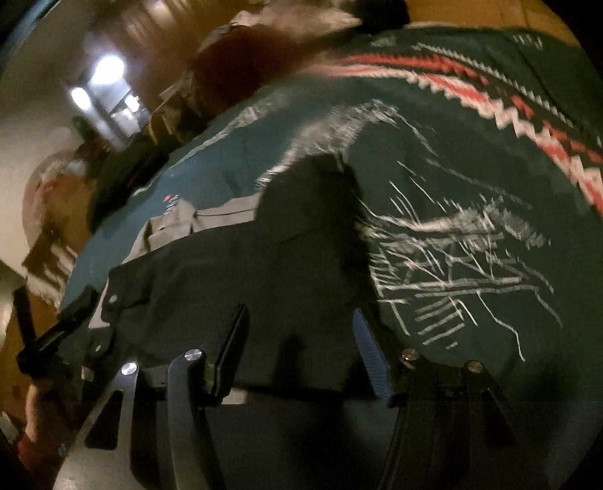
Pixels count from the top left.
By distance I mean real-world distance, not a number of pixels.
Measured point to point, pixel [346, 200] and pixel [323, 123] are 17.0 centimeters apart.
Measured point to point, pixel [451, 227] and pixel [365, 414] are 13.6 centimeters apart.
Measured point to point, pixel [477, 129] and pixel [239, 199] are 31.2 centimeters apart.
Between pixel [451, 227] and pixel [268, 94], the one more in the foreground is pixel [451, 227].
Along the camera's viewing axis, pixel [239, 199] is 30.3 centimeters out.
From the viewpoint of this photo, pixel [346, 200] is 19.7 centimeters away.
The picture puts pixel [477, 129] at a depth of 17.1 centimeters.
